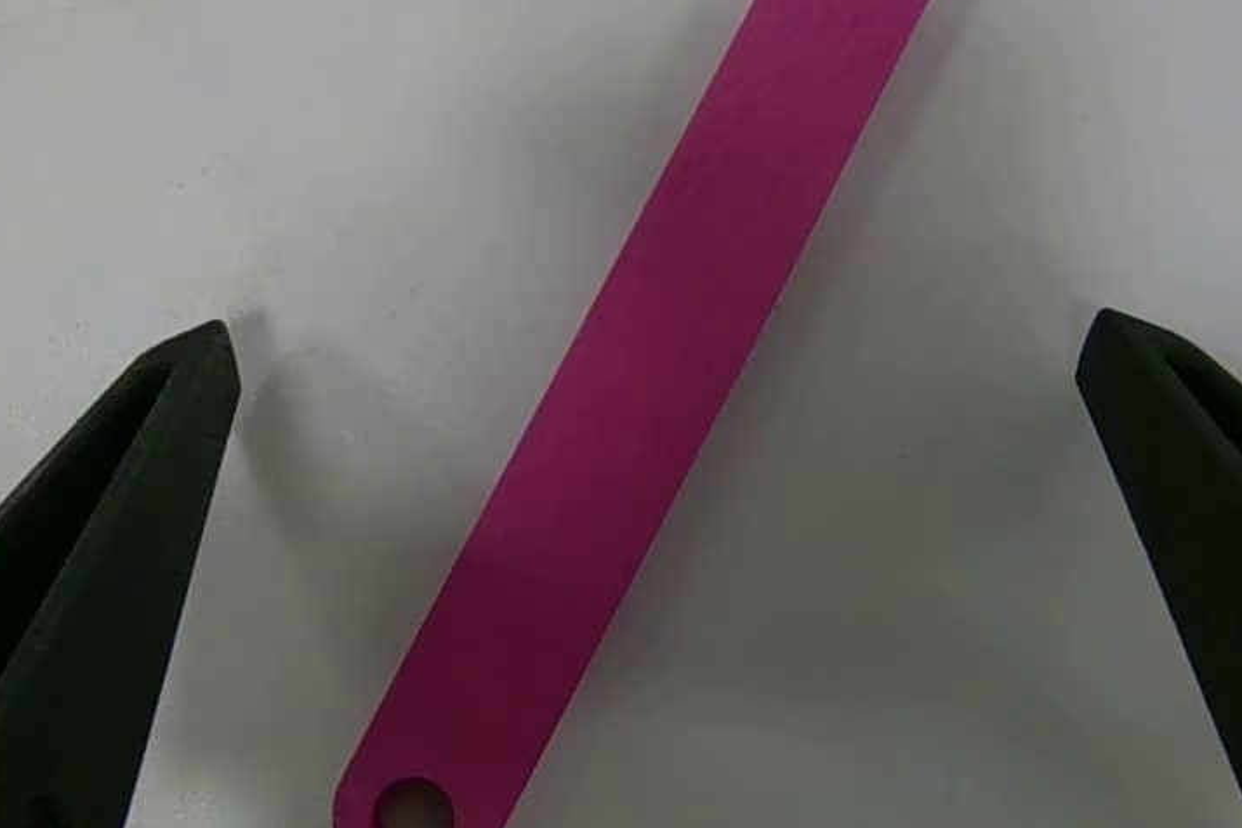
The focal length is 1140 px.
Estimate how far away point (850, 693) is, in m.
0.126
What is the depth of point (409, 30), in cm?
13.8
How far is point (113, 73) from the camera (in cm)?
13.8
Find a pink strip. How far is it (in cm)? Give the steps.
Location: (535, 585)
Opposite edges: (571, 342), (715, 417)
Span in the image = sqrt((715 - 571)^2 + (417 - 342)^2) = 162 px
Actual span ≈ 1.8 cm
Depth = focal length * actual span / span in the image = 1140 * 1.8 / 162 = 12.7 cm
